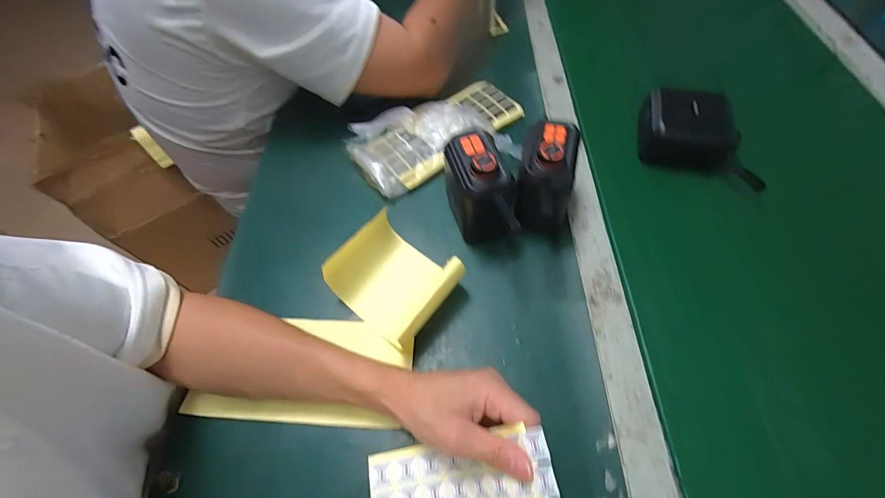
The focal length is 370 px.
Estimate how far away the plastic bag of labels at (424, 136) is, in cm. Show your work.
Endpoints: (361, 172), (511, 97)
Real span ≈ 22.5 cm
Span in the image = √((511 - 361)² + (172 - 97)²) = 168 px
Distance = focal length · real span / span in the image = 370 · 22.5 / 168 = 49.6 cm
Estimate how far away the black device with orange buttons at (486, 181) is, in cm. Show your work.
Endpoints: (464, 133), (498, 239)
Real span ≈ 11.9 cm
Span in the image = √((498 - 464)² + (239 - 133)²) = 111 px
Distance = focal length · real span / span in the image = 370 · 11.9 / 111 = 39.7 cm
